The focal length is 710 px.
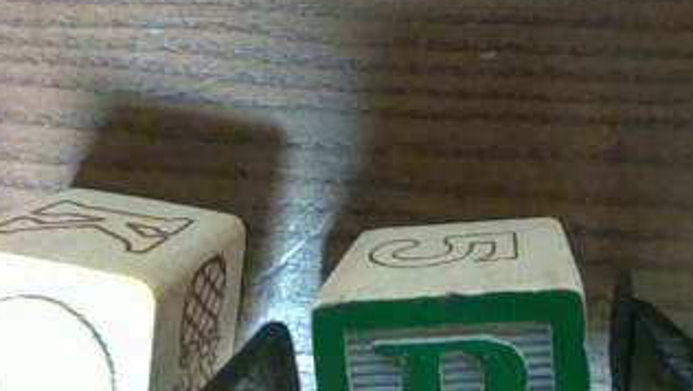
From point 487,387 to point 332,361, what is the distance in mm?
17

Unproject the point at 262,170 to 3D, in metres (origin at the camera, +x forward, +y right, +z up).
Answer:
(0.110, -0.012, 0.004)

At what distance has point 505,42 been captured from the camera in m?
0.099

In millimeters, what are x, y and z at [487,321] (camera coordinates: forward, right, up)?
(77, 15, -13)

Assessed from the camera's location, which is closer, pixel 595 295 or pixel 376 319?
pixel 376 319

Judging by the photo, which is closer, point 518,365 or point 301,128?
point 518,365

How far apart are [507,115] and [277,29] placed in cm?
3.6

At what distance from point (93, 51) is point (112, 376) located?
0.050m

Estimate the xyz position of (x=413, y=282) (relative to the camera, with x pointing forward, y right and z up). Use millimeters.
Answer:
(83, 8, -10)

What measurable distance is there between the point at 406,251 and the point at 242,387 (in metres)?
0.027

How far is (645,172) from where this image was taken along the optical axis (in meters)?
0.098

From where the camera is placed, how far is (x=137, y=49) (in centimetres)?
11.0

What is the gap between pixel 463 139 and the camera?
0.103 m

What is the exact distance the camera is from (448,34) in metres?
0.100

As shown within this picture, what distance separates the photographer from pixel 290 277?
4.43 inches

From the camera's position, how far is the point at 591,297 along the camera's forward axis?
0.340 feet

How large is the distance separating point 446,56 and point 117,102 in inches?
1.99

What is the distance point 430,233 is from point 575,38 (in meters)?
0.035

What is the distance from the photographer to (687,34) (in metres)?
0.093

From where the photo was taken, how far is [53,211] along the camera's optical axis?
10.3 centimetres
